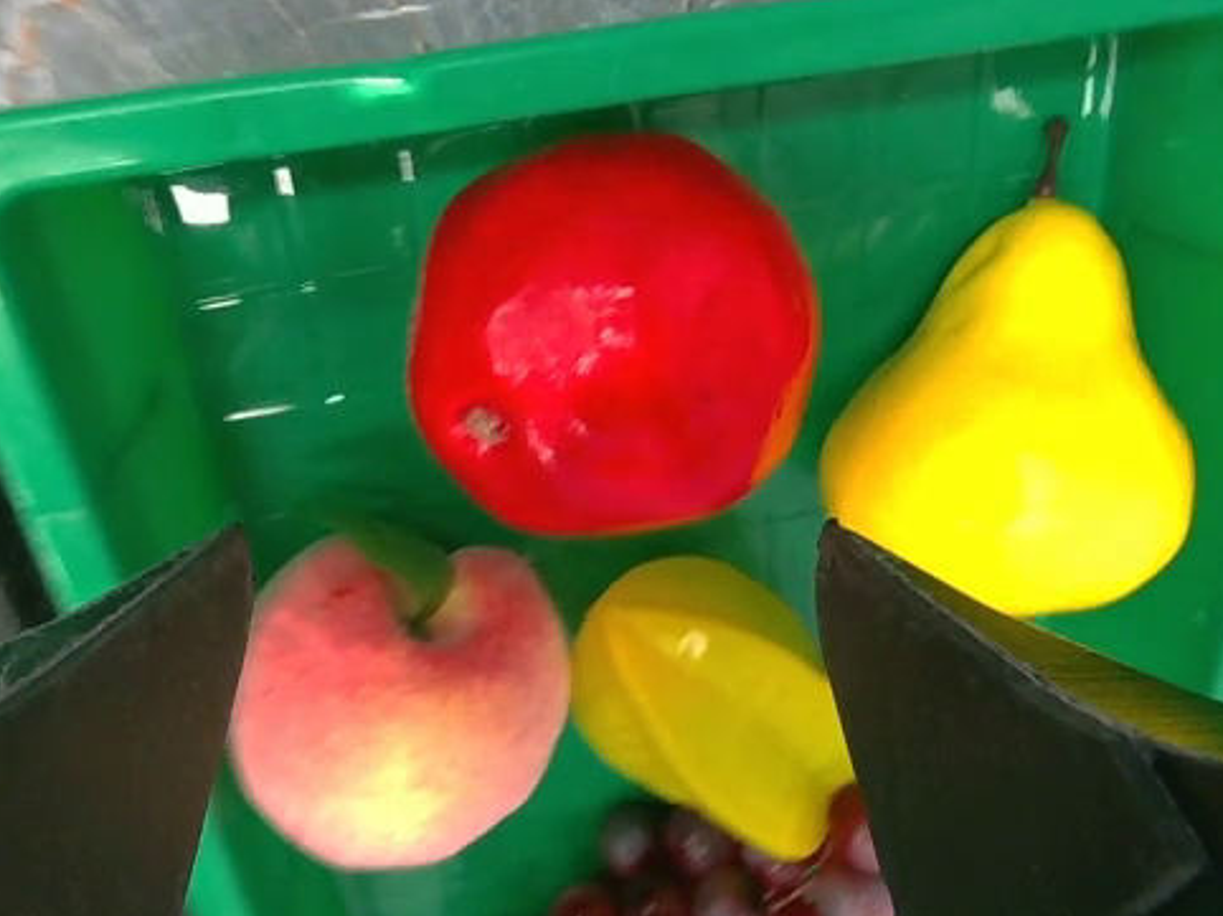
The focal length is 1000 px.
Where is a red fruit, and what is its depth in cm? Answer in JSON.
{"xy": [617, 315], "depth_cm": 15.4}
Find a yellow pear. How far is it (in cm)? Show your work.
Position in the image: (1013, 455)
Opposite edges: (932, 308), (1190, 492)
Apparent size = sqrt((1190 - 932)**2 + (492 - 308)**2) = 317 px
Real size ~ 6.2 cm
Depth = focal length * real size / apparent size = 1000 * 6.2 / 317 = 19.6 cm
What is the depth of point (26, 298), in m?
0.154
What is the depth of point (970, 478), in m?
0.193
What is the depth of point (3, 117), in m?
0.140
